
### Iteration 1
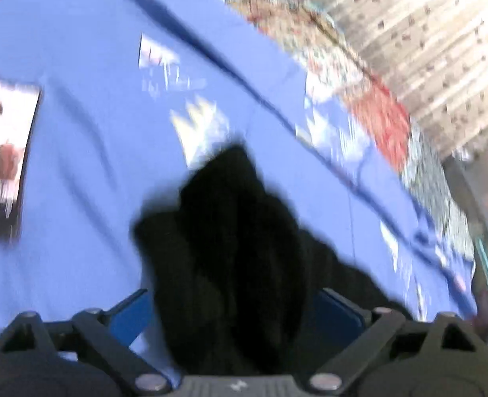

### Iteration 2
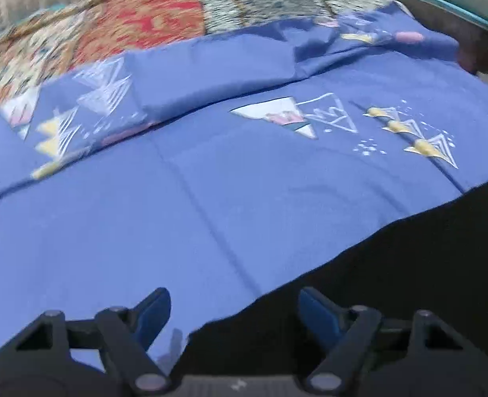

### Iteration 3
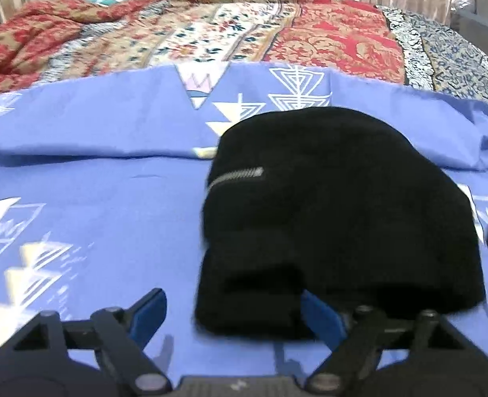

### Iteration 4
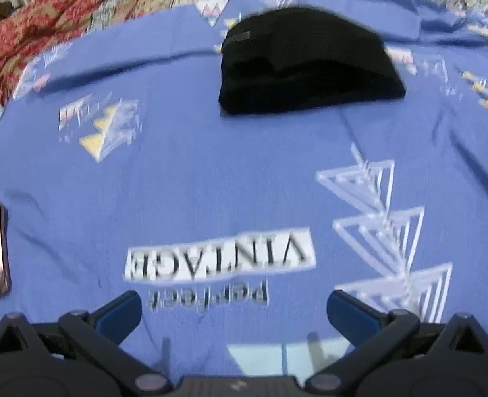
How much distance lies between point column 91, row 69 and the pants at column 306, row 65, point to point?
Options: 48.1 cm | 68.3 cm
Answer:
48.1 cm
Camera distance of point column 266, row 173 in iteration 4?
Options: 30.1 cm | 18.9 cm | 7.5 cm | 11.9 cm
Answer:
30.1 cm
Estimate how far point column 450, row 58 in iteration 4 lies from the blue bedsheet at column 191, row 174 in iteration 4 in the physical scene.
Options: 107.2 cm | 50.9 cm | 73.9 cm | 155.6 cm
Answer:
50.9 cm
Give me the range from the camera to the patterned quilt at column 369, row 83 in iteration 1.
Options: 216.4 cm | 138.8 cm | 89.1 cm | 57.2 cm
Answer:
89.1 cm
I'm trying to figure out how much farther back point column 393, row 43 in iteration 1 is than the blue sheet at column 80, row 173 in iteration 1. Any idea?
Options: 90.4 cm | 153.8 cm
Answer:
90.4 cm
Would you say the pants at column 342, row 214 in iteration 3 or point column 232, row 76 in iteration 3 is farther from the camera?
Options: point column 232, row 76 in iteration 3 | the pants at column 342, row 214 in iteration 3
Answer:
point column 232, row 76 in iteration 3
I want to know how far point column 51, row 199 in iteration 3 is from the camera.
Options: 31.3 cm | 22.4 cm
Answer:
31.3 cm
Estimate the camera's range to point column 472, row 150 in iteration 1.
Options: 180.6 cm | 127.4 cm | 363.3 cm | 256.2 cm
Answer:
127.4 cm
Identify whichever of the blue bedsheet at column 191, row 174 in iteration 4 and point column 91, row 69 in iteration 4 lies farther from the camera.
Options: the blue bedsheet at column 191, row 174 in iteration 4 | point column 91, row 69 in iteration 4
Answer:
point column 91, row 69 in iteration 4
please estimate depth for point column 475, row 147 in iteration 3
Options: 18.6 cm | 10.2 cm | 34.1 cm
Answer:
34.1 cm
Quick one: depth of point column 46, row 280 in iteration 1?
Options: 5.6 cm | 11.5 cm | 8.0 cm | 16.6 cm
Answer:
16.6 cm
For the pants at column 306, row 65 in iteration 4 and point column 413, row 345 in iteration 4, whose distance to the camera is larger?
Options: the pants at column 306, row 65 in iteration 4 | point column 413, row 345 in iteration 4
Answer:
the pants at column 306, row 65 in iteration 4
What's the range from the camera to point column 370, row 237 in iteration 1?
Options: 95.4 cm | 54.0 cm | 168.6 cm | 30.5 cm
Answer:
54.0 cm
